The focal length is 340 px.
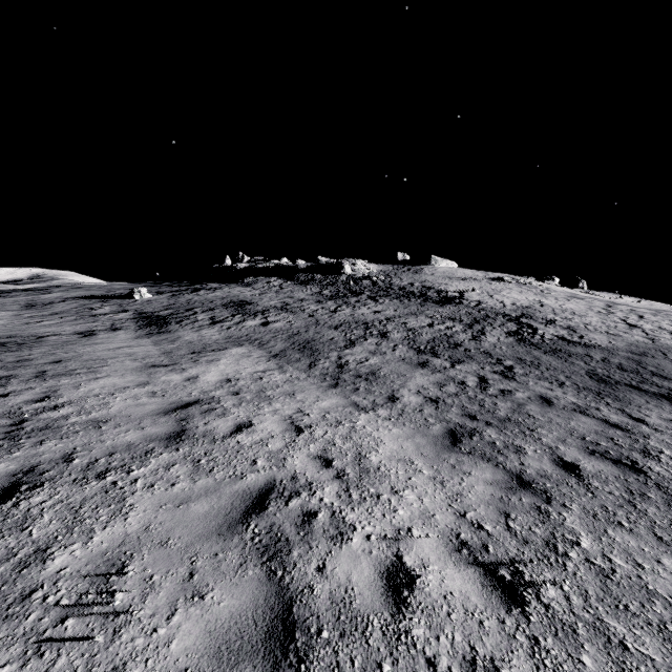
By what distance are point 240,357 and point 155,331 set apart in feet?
25.6

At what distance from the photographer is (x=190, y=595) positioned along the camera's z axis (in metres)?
2.98

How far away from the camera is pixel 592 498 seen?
483cm

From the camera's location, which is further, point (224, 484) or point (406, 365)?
point (406, 365)

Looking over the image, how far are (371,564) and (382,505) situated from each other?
103 cm

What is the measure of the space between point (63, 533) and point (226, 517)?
1663 mm

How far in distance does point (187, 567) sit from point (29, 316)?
26.3 meters

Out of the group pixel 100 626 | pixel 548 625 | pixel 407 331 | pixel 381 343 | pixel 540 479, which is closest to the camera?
pixel 100 626

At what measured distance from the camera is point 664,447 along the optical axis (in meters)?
6.57

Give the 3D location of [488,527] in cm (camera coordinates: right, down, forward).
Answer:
(189, 237, 415)

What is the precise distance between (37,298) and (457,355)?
37.8m

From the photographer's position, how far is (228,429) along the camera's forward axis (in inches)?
249

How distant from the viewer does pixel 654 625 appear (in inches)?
117

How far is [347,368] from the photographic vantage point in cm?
1216

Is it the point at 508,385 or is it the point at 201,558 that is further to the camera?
the point at 508,385

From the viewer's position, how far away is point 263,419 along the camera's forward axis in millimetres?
6973

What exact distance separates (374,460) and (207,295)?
31.2 metres

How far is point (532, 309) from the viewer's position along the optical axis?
25219 millimetres

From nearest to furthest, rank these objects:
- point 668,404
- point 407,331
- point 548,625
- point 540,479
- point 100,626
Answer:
point 100,626 < point 548,625 < point 540,479 < point 668,404 < point 407,331

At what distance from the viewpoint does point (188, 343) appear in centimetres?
1495

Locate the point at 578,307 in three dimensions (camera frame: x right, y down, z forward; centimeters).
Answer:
(1968, -235, 2733)

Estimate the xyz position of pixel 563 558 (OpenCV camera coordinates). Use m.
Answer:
(2.50, 2.44, 3.70)
